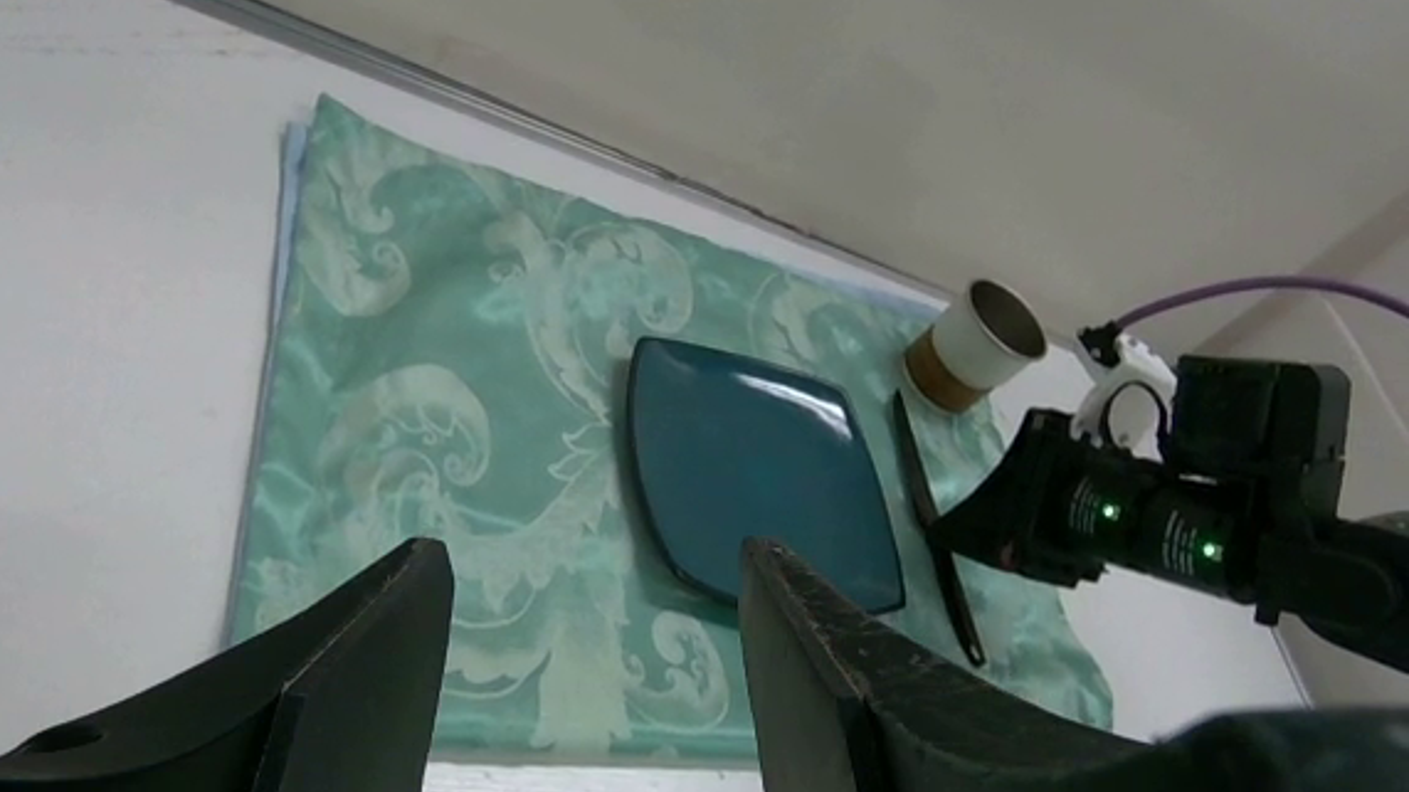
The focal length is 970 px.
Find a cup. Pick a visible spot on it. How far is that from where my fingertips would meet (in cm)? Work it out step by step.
Where the fingertips would meet: at (588, 555), depth: about 14.9 cm
Cup: at (983, 339), depth: about 69.2 cm
Ahead = object depth - fingertip depth = 69.2 - 14.9 = 54.3 cm
Right of the fingertips: about 26.2 cm
Down from the fingertips: about -9.6 cm
Straight-line distance = sqrt(ahead^2 + right^2 + down^2) = sqrt(54.3^2 + 26.2^2 + (-9.6)^2) = 61.0 cm
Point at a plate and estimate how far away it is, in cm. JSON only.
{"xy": [748, 447], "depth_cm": 59.5}
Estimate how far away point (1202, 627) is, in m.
0.766
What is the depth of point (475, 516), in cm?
49.0
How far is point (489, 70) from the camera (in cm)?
69.5
